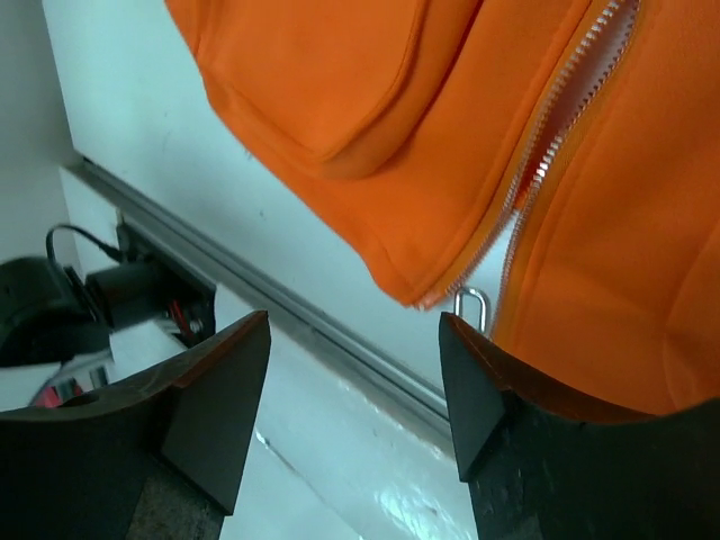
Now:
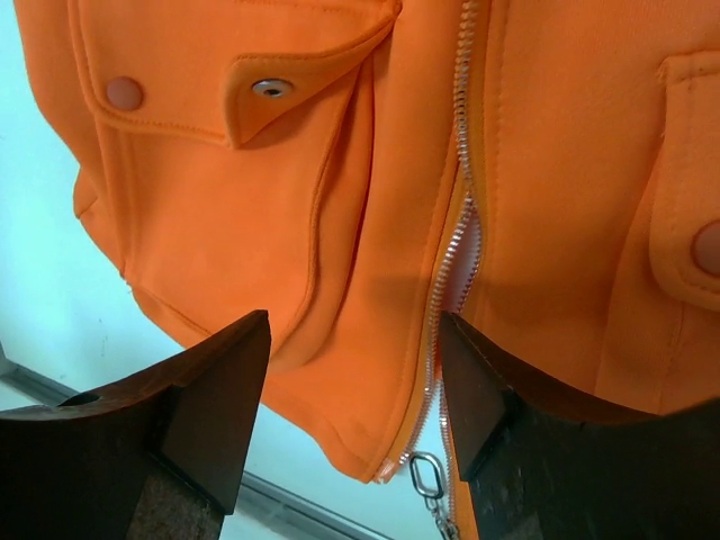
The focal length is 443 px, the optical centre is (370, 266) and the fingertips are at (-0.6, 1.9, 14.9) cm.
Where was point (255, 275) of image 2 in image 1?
[340, 60]
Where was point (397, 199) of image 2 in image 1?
out of view
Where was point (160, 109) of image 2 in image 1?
out of view
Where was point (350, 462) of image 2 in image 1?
[394, 282]
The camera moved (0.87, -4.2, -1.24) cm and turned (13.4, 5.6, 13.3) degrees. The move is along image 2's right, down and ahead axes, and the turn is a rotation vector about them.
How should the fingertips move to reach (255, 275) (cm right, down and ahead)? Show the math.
In image 1: (340, 60)
Lens distortion: small
Without the rotation = (340, 60) rotated by (-13.4, -5.6, -13.3) degrees = (267, 189)
Shift in y = 189 - 275 = -86 px
Pixels from centre = 189 - 266 = -77 px
Depth = (focal length * move down - pixels from centre * move ahead) / shift = (443 * (-4.2) - (-77) * (-1.24)) / (-86) = (-1860.6 - 95.48) / (-86) = -1956.08 / (-86) = 22.7 cm
Right of the camera = (x - centre x) * depth / focal length = (255 - 370) * 22.7 / 443 = -5.9 cm
Down from the camera = (y - centre y) * depth / focal length = (275 - 266) * 22.7 / 443 = 0.5 cm
From the fingertips = (right, down, depth) - fingertips = (-5.9, 0.5, 22.7) - (-0.6, 1.9, 14.9) = (-5.3, -1.4, 7.8) cm
Is that point where the fingertips would close? no
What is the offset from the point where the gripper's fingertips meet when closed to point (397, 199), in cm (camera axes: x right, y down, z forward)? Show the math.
In image 1: out of view, so can't triangulate
Depth ≈ 16.5 cm
Right of the camera = (x - centre x) * depth / focal length = (397 - 370) * 16.5 / 443 = 1.0 cm
Down from the camera = (y - centre y) * depth / focal length = (199 - 266) * 16.5 / 443 = -2.5 cm
From the fingertips = (right, down, depth) - fingertips = (1.0, -2.5, 16.5) - (-0.6, 1.9, 14.9) = (1.6, -4.4, 1.6) cm
Is that point where the fingertips would close? no
